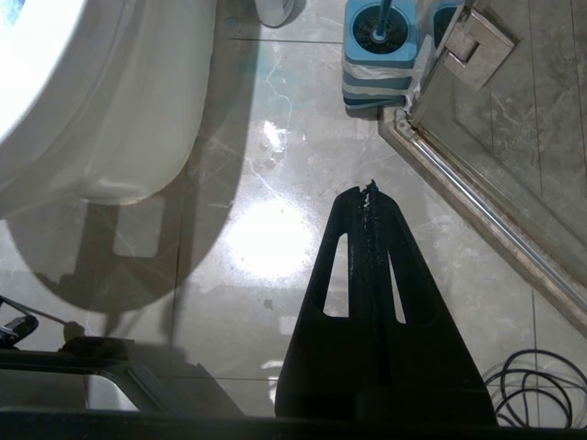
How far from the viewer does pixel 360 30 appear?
54.9 cm

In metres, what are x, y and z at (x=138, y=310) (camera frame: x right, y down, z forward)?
(-0.241, 0.142, 0.643)

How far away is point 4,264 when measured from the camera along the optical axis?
26.87 inches

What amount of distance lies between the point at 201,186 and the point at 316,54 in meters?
0.312

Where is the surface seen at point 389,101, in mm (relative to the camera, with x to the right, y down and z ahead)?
(157, -194, 633)

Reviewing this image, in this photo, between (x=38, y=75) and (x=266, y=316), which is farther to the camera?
(x=266, y=316)

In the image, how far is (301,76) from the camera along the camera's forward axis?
0.707 metres

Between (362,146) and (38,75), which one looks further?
(362,146)

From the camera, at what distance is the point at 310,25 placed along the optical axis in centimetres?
72.6

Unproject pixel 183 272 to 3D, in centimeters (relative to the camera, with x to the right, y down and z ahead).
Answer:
(-17.4, 8.3, 64.9)

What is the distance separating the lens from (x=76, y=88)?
292 mm

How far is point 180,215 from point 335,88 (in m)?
0.344

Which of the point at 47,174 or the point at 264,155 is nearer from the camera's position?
the point at 47,174

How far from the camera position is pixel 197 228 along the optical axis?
26.09 inches

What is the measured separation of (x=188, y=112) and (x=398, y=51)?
35.1 centimetres

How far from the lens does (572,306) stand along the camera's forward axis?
55.6cm

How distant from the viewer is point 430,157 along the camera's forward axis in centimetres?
61.9

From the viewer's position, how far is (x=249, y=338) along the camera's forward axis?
2.036 ft

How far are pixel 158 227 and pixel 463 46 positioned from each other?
515 mm

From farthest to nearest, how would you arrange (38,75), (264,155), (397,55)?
(264,155) → (397,55) → (38,75)

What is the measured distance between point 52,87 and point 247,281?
419 mm

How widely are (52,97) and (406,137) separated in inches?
19.59

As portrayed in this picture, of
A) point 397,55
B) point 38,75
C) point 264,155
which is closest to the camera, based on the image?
point 38,75
